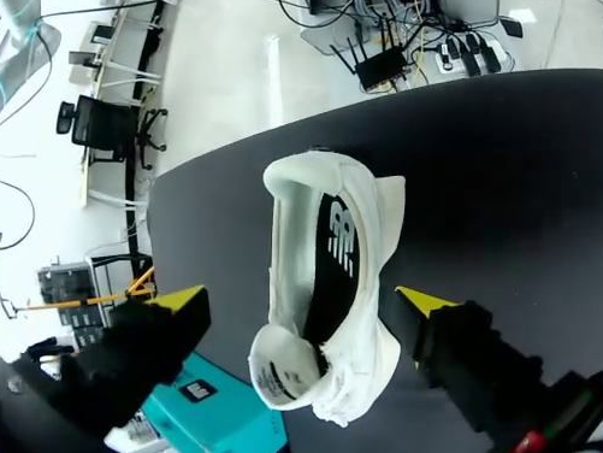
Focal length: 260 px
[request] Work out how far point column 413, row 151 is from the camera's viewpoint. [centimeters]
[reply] 20.8 centimetres
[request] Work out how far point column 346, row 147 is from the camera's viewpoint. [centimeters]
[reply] 24.8 centimetres
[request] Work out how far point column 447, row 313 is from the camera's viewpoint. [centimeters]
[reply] 7.4 centimetres
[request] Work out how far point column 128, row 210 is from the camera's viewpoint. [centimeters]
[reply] 254.4 centimetres
